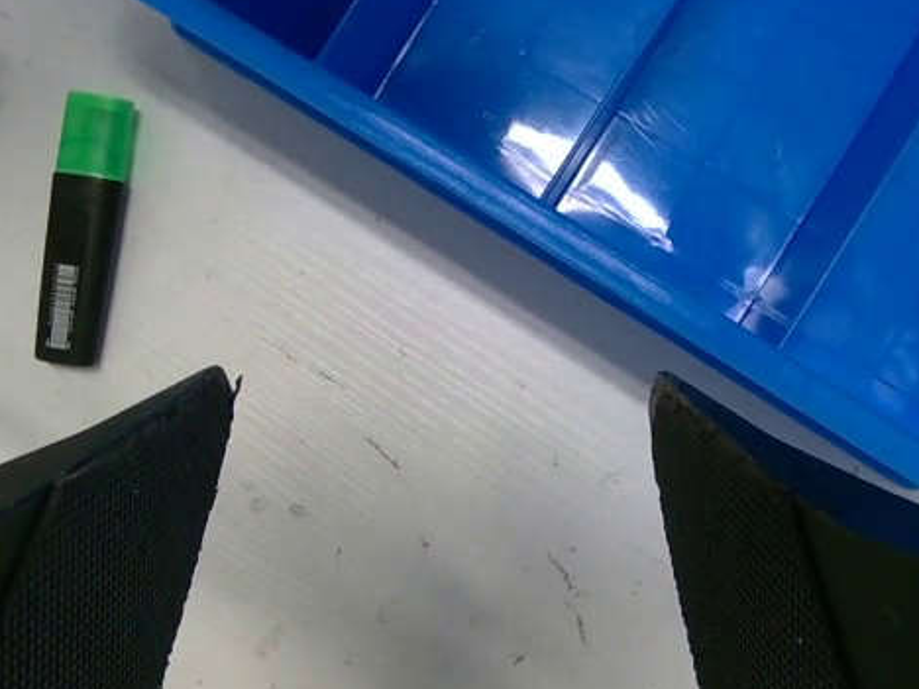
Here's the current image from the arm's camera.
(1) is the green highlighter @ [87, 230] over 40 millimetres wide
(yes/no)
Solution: No.
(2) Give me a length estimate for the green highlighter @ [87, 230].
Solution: It measures roughly 0.105 metres.
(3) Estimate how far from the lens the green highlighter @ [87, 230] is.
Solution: The depth is 0.292 metres.
